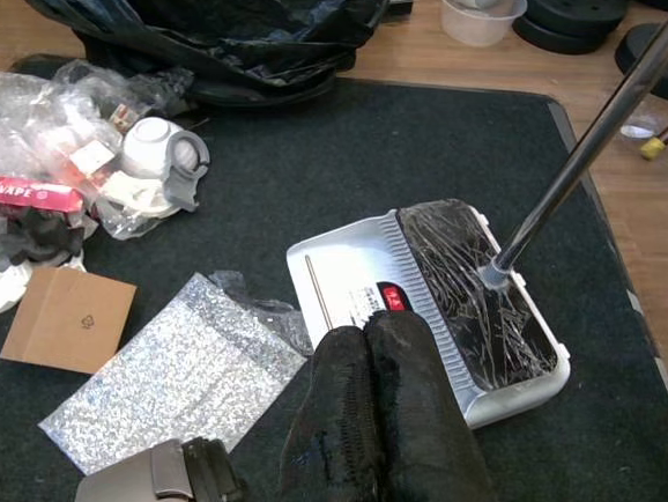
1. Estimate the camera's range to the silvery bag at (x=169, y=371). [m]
Depth: 0.467 m.
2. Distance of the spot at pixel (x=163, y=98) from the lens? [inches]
Its depth is about 25.1 in.
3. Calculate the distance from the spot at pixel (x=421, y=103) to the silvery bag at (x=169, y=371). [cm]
54.9 cm
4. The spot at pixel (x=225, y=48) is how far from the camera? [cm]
63.7 cm.
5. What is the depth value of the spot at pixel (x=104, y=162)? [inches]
Somewhere near 22.0 in.
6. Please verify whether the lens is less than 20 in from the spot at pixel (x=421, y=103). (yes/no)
no
